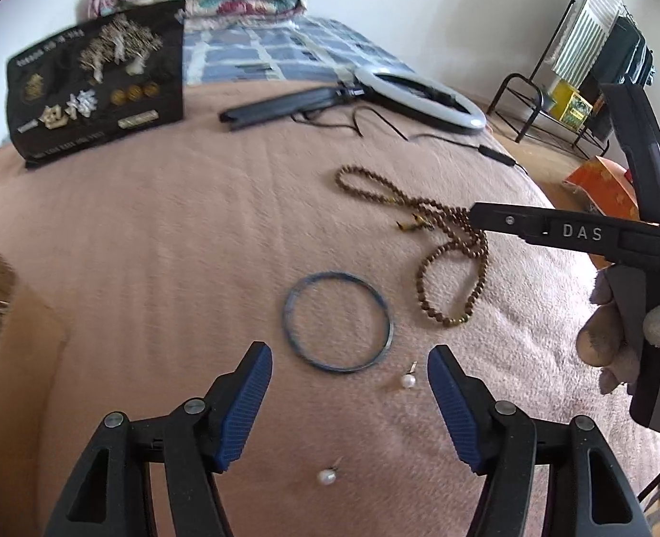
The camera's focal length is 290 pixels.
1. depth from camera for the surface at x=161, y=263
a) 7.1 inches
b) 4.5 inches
a) 7.1 inches
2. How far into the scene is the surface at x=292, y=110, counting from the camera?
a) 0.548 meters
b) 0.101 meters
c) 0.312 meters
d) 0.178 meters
c) 0.312 meters
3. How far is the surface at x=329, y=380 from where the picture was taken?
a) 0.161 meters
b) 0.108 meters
a) 0.161 meters
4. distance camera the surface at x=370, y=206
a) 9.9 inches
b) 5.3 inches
a) 9.9 inches
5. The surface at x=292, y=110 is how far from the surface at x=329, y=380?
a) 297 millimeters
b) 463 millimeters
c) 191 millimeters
a) 297 millimeters
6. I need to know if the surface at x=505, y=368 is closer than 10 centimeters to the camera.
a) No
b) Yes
a) No
